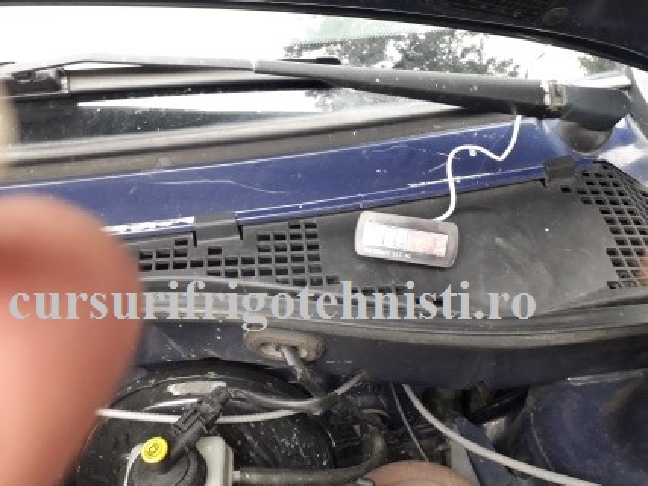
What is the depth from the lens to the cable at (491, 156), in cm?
46.7
